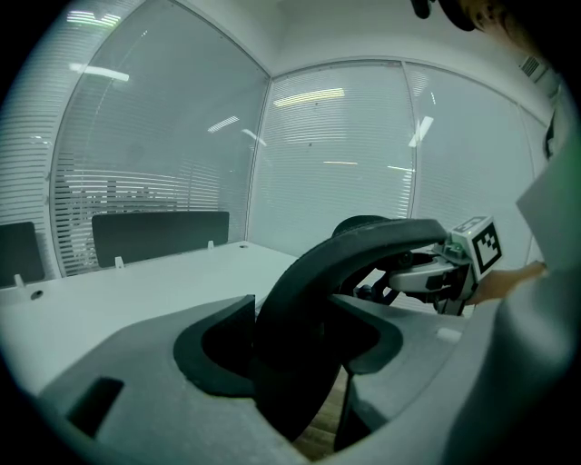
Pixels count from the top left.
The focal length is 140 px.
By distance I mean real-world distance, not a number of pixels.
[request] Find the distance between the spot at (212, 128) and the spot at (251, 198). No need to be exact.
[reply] 61 centimetres
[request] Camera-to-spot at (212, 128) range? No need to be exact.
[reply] 70 centimetres
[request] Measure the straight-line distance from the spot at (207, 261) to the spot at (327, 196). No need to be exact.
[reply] 82 centimetres
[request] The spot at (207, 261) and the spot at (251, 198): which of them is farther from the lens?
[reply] the spot at (251, 198)
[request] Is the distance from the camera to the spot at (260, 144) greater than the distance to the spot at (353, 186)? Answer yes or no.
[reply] yes
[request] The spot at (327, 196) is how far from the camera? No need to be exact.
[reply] 86 centimetres
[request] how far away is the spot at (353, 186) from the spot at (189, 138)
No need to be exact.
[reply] 103 centimetres
